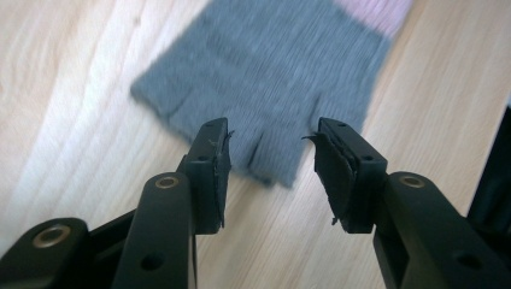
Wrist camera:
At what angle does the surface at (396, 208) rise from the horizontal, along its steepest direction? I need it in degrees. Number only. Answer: 78
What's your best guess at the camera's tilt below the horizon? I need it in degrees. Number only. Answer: 80
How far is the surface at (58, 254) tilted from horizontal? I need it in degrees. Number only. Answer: 61
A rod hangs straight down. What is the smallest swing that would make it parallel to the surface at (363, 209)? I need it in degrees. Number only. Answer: 60
